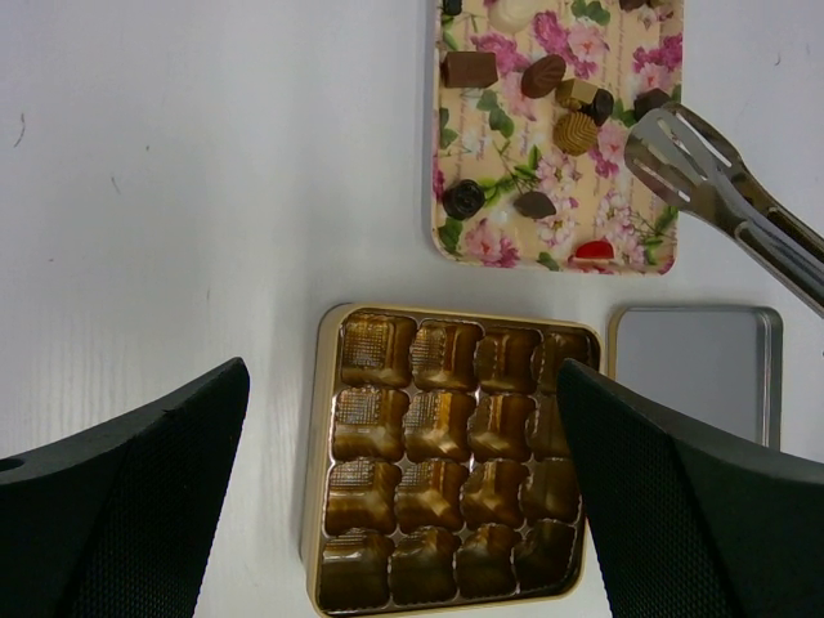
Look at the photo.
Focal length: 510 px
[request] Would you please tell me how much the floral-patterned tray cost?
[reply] I'm sorry, but I can't tell the tray's price from this photo.
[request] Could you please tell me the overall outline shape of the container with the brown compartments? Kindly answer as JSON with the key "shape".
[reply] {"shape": "square with rounded corners"}
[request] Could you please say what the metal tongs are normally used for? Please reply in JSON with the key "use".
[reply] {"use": "gripping and lifting items, such as food, without touching them by hand"}
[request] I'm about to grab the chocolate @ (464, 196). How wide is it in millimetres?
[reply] 28 millimetres
